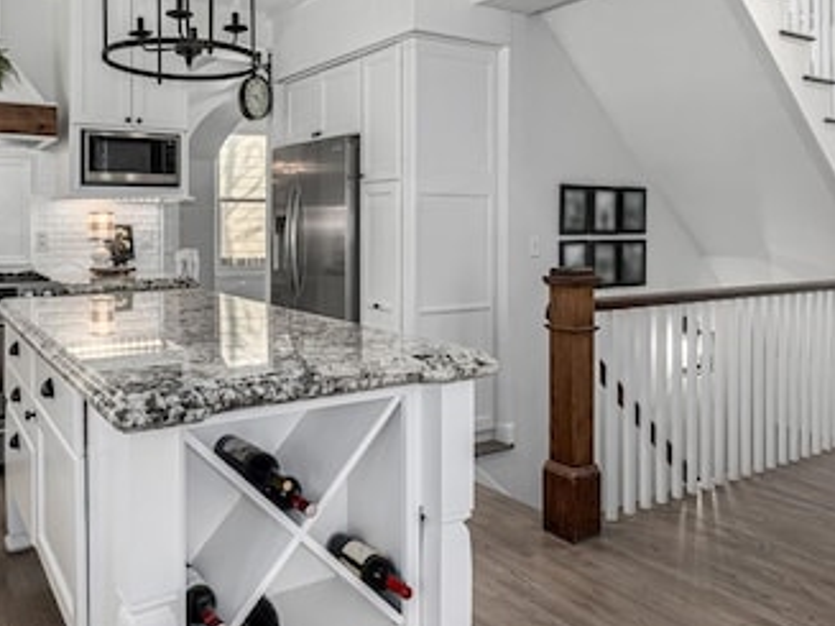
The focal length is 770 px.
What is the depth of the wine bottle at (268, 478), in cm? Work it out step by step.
Opposite edges: (220, 436), (308, 510)
True size ~ 24.4 cm
Size in the image = sqrt((308 - 220)**2 + (510 - 436)**2) = 115 px
Depth = focal length * true size / size in the image = 770 * 24.4 / 115 = 163.4 cm
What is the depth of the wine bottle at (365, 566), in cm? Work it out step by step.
Opposite edges: (335, 533), (410, 599)
True size ~ 22.0 cm
Size in the image = sqrt((410 - 335)**2 + (599 - 533)**2) = 100 px
Depth = focal length * true size / size in the image = 770 * 22.0 / 100 = 169.4 cm
